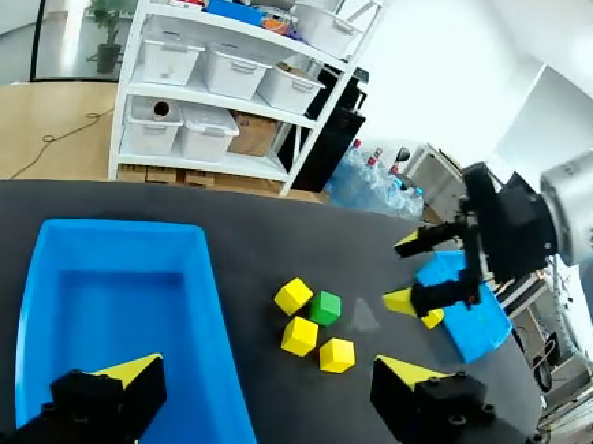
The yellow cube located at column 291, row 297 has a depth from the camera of 0.342 metres.
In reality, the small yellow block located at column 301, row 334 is 0.038 metres wide.
